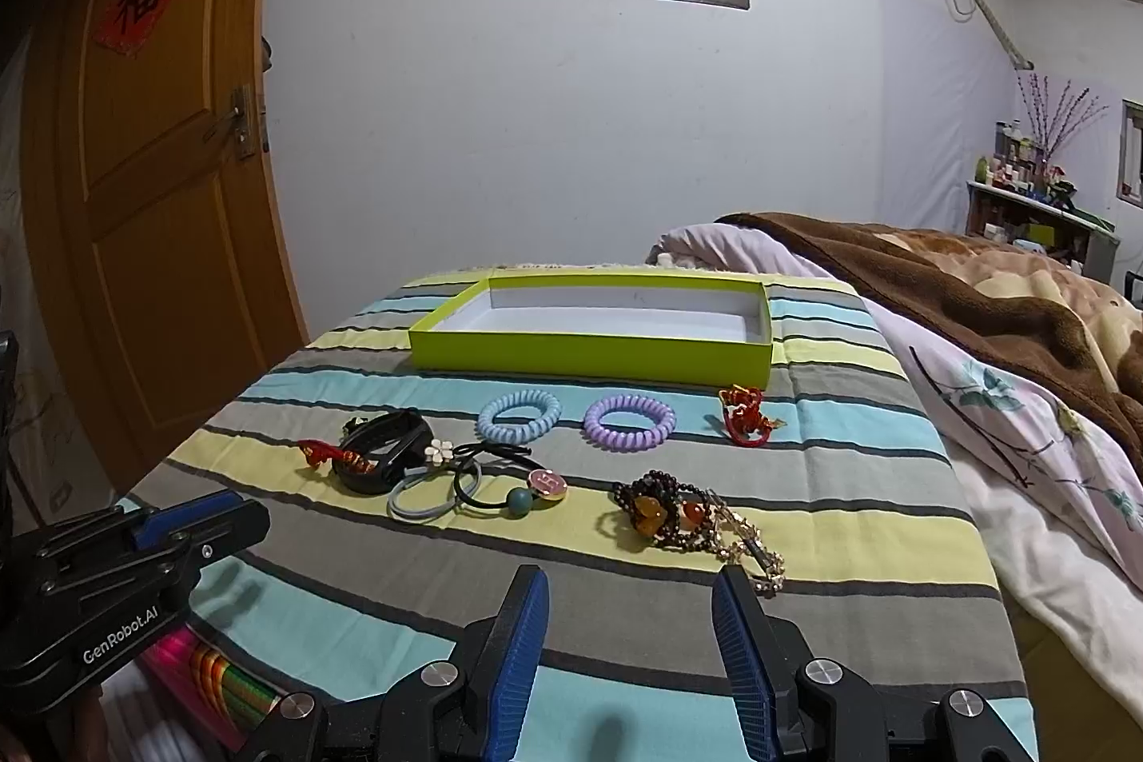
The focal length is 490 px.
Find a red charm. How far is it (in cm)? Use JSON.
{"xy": [742, 415], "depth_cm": 28.8}
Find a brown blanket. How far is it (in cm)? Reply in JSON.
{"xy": [1022, 314], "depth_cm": 51.6}
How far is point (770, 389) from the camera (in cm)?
32.8
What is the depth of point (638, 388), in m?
0.334
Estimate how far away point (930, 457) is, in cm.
25.6
